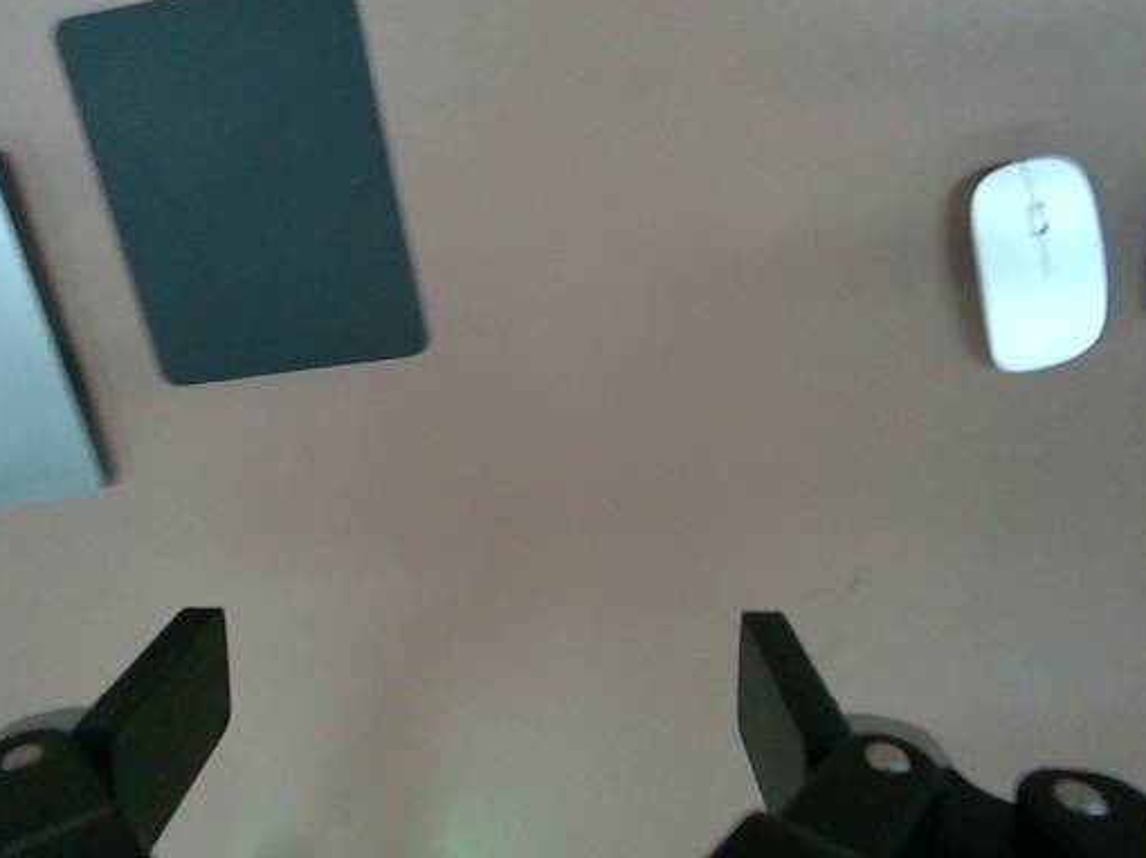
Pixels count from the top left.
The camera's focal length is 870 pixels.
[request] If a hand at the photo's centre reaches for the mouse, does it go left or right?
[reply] Right
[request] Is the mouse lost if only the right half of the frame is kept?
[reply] No
